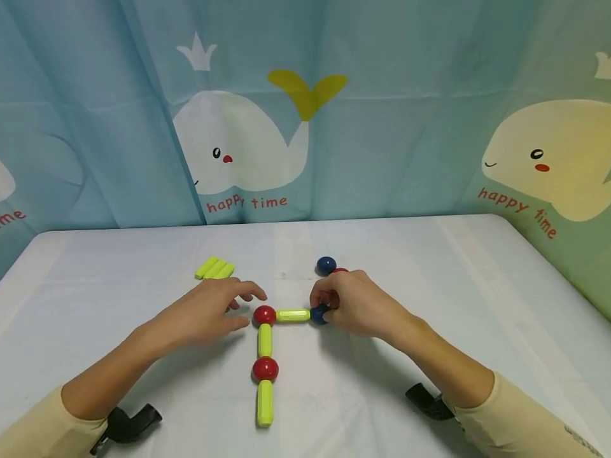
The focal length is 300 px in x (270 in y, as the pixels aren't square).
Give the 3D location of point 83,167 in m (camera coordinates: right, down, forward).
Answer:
(-0.394, -0.123, 0.499)

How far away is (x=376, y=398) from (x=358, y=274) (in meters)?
0.176

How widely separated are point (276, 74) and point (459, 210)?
1.772 ft

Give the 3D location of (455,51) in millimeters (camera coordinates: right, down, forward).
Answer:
(201, -266, 431)

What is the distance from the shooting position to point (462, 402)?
1.073ft

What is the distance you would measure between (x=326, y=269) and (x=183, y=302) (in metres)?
0.270

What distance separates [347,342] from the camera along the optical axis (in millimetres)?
452

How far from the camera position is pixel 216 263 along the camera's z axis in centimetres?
54.2

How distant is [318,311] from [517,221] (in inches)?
20.94

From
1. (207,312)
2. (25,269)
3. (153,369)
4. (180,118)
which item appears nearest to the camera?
(207,312)

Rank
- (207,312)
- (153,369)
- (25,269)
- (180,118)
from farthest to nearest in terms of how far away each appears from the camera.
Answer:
(25,269) → (180,118) → (153,369) → (207,312)

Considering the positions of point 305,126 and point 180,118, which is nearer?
point 180,118

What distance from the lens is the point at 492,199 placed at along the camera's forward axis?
2.363 ft

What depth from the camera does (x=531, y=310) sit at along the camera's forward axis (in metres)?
0.529

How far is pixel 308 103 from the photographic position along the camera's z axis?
1.576ft

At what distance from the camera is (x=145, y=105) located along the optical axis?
0.442 m

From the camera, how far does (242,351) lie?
16.89 inches

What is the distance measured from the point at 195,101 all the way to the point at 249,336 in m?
0.399

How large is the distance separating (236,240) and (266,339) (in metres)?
0.247

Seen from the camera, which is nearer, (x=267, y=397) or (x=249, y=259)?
(x=267, y=397)

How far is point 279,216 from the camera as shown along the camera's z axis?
652mm

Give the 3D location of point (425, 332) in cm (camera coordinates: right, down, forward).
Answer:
(12.9, 12.5, 34.5)

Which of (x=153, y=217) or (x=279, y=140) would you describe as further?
(x=153, y=217)
